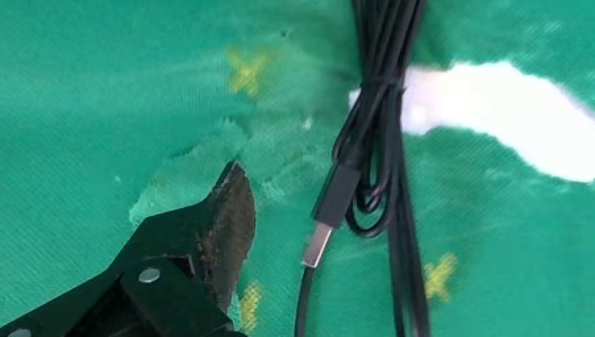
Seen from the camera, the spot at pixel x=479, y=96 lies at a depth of 20 cm.
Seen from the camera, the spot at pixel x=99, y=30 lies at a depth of 20 cm.
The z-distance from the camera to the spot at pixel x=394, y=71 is 19 cm.
